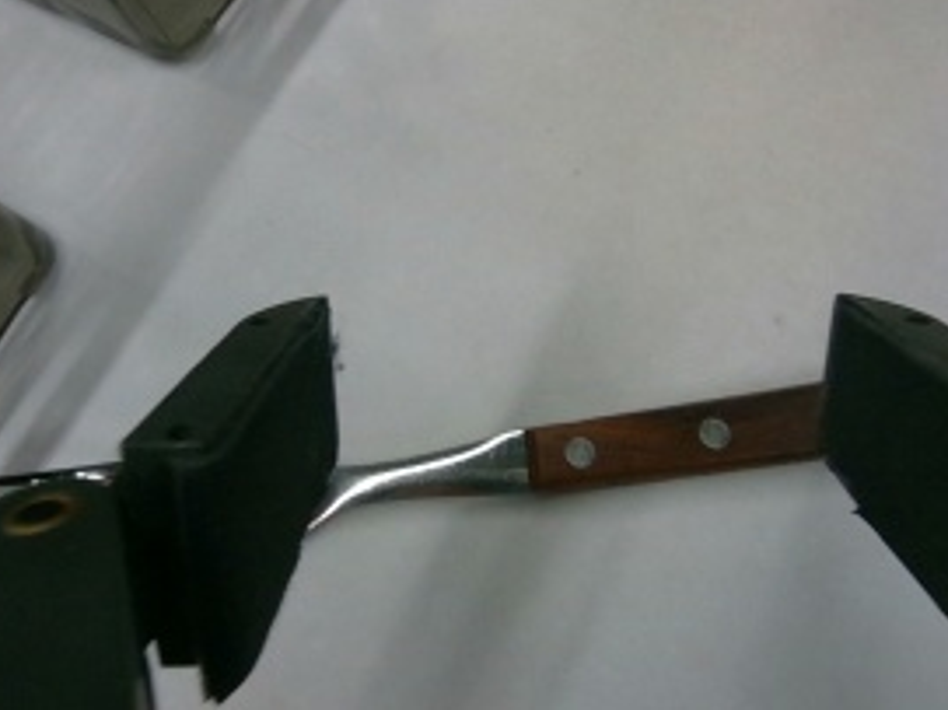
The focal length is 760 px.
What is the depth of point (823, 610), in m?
0.146
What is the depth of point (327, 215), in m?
0.176
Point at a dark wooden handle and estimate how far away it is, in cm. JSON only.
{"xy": [746, 431], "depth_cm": 14.8}
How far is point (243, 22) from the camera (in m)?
0.193
